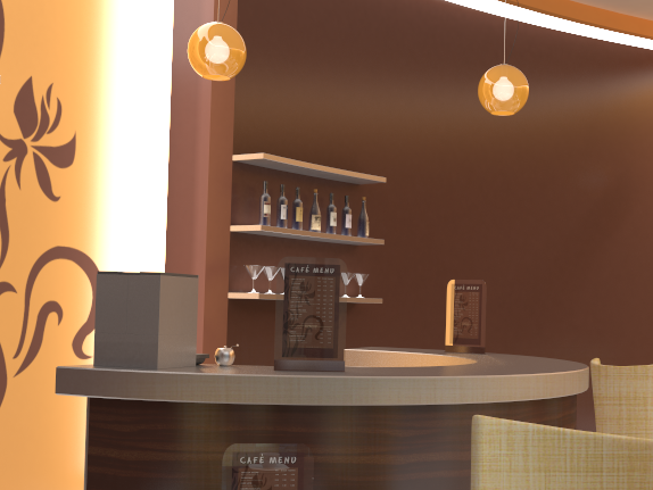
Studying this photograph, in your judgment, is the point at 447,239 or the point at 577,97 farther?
the point at 577,97

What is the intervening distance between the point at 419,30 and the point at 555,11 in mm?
1356

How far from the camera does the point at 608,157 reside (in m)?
8.91

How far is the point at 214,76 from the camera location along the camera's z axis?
5402 mm

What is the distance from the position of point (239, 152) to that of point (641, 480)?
4.22 meters

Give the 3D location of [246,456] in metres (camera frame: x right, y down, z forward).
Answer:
(-0.18, 0.49, 2.32)

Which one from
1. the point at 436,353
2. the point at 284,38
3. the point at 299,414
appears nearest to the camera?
the point at 299,414

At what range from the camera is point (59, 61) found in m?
6.21

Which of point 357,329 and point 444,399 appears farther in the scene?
point 357,329

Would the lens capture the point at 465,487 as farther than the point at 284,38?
No

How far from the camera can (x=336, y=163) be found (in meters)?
7.23

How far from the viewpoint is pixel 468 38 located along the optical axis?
8.18m

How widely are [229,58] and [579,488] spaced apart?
3.08 m

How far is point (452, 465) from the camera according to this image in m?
3.61

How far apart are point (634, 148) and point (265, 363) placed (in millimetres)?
4317

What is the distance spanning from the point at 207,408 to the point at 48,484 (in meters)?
3.03

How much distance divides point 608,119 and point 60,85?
492cm

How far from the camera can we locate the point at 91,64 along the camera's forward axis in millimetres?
6452

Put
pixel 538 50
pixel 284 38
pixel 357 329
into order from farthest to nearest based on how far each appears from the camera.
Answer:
pixel 538 50 → pixel 357 329 → pixel 284 38

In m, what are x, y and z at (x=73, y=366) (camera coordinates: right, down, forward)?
(-0.88, 0.43, 3.59)

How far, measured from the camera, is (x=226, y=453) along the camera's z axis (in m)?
2.31

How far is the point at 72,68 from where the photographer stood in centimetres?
630

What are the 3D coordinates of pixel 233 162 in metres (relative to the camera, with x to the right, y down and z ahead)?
(-0.58, -0.52, 6.46)
